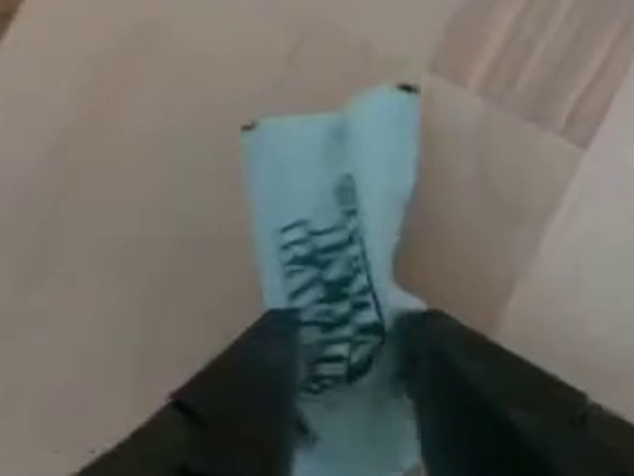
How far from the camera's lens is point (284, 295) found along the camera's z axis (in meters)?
0.10

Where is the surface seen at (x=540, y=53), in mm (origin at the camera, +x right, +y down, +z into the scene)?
(33, -27, 109)

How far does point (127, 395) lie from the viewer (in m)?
0.11

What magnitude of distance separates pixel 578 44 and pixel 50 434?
101 millimetres

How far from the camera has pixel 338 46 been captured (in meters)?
0.11

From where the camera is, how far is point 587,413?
7.3cm

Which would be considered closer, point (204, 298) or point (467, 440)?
point (467, 440)

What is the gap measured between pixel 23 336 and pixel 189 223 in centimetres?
3.3

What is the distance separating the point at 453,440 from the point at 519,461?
1.8 centimetres

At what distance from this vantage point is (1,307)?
4.58 inches

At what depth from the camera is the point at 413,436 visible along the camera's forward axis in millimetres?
101

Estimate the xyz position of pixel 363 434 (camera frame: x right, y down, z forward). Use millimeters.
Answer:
(6, 27, 100)

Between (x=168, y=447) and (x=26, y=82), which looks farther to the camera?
(x=26, y=82)

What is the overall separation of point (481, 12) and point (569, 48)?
0.046 ft

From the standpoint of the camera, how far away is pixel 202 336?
0.369ft

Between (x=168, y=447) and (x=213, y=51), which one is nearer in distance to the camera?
(x=168, y=447)

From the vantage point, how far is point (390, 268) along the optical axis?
10.0 centimetres

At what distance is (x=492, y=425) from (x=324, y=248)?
0.04m

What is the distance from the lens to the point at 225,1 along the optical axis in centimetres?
11.5

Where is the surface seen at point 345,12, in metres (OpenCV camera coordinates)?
(0.004, -0.035, 0.113)

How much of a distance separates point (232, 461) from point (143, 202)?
0.06 m
